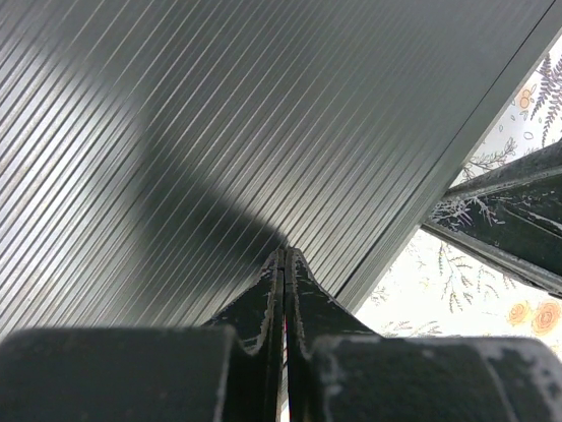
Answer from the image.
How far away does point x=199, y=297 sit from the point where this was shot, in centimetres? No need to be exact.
15 cm
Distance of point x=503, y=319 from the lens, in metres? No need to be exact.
0.35 m
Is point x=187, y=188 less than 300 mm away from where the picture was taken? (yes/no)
yes
